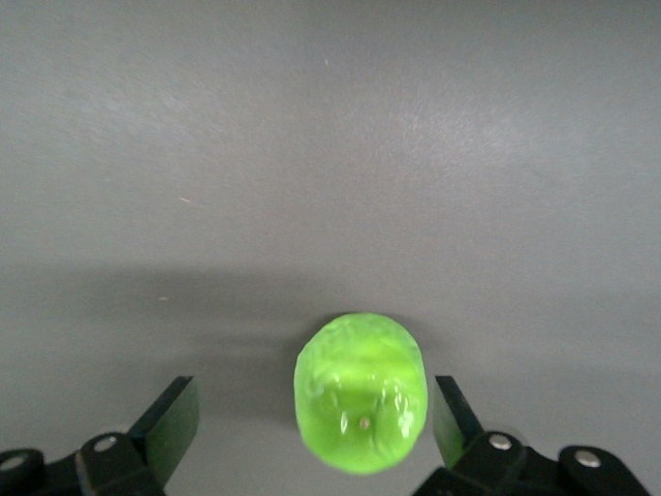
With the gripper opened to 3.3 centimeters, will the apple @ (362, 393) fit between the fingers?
No

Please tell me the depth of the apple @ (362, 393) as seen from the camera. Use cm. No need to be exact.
18 centimeters

